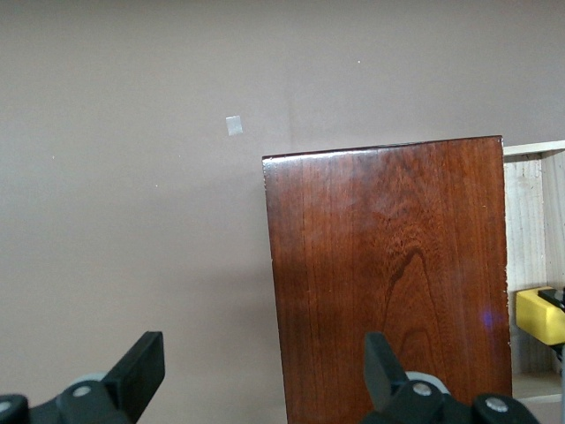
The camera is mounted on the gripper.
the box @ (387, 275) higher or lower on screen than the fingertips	higher
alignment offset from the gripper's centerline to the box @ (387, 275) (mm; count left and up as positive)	(-122, -21)
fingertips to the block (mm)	420
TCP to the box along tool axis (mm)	207
